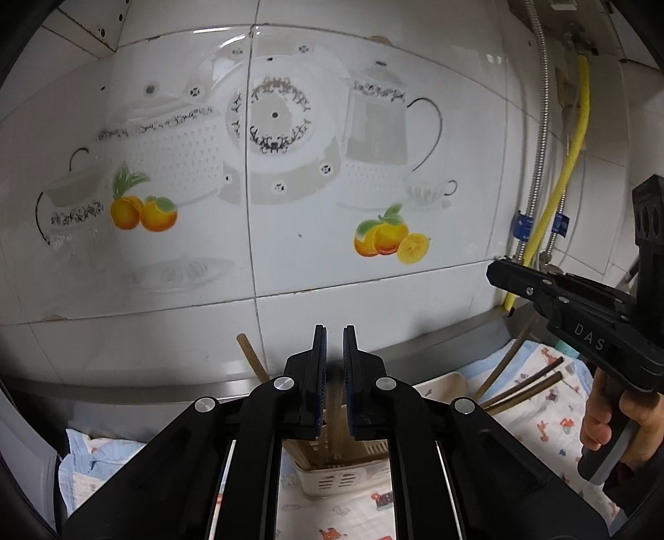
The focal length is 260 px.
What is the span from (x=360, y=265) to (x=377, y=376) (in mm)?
185

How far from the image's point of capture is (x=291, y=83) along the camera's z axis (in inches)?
6.49

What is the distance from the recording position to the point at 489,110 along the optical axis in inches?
9.36

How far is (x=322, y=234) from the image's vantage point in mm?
235

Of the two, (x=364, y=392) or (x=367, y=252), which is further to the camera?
(x=367, y=252)

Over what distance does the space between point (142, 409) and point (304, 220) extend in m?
0.295

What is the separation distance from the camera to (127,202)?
154 millimetres

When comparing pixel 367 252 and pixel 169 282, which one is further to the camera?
pixel 367 252

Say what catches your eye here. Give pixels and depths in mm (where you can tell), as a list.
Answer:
- printed cloth (552, 424)
- pale wooden chopstick (334, 399)
- cream slotted holder (328, 484): 190 mm
- brown stick (506, 362)

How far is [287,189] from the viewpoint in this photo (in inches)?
8.08

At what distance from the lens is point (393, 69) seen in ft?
0.603

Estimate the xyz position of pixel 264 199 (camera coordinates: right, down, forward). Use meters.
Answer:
(-0.058, -0.058, 0.201)

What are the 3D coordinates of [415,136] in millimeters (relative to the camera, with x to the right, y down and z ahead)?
(81, -132, 223)

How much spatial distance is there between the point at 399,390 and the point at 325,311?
0.203 m

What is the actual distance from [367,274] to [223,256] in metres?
0.149

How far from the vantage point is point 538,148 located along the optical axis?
0.816ft

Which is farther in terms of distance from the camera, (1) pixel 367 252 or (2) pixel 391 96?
(1) pixel 367 252

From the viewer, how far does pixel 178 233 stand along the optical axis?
0.604ft
